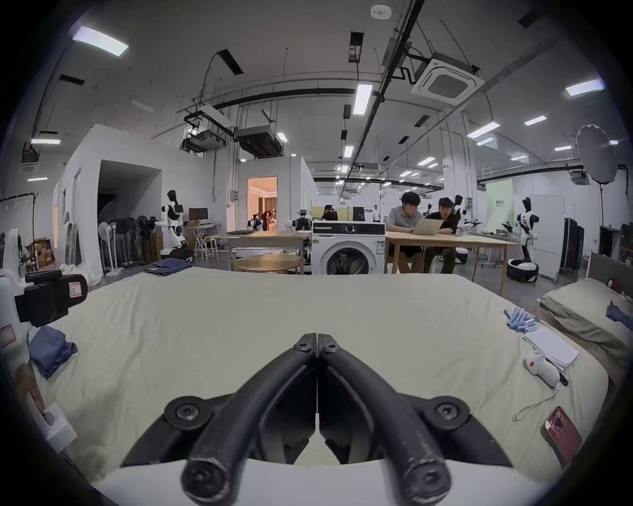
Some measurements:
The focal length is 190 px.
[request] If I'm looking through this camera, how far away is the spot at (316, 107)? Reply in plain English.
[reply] Looks like 5.49 metres.
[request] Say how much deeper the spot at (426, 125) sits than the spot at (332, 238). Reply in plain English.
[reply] Depth difference is 4.32 metres.
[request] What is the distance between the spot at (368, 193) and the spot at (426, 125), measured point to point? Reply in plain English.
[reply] My estimate is 4.10 metres.
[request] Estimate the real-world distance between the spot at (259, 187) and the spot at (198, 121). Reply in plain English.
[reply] Straight line: 3.21 metres.
